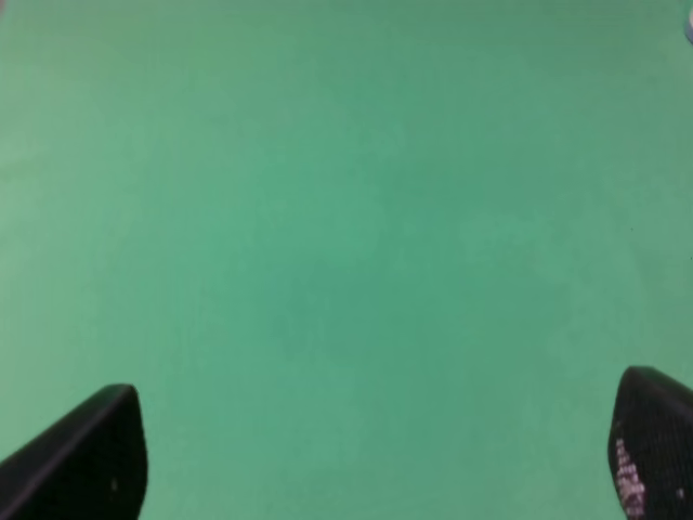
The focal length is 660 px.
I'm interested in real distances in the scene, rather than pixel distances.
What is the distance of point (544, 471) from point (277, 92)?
31.0cm

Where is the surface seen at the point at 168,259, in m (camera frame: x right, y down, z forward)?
(-0.109, 0.002, 0.405)

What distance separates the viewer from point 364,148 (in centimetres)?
45.6

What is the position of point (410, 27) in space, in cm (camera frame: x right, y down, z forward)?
(5.2, -18.1, 52.4)

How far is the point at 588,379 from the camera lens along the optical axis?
0.369 meters

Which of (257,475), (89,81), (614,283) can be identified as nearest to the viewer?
(257,475)

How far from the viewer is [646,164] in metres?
0.453

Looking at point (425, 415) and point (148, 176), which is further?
point (148, 176)

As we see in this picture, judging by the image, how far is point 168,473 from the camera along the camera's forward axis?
0.337 m

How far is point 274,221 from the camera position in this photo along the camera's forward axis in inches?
16.61

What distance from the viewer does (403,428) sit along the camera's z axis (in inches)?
13.84

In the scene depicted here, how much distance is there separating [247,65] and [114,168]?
5.10 inches

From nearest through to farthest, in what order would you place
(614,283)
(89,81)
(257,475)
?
(257,475) < (614,283) < (89,81)

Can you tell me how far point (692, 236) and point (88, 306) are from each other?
1.227ft

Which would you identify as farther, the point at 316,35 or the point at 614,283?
the point at 316,35

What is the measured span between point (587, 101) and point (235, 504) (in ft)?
1.195

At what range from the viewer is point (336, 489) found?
13.16 inches

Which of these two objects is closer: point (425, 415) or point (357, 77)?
point (425, 415)

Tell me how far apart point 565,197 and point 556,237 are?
0.112 feet

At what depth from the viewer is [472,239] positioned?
41.7cm

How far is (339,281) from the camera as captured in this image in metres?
0.399

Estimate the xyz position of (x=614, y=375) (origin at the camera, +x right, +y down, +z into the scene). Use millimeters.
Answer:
(150, 66, 371)

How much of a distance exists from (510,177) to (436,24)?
0.159 m
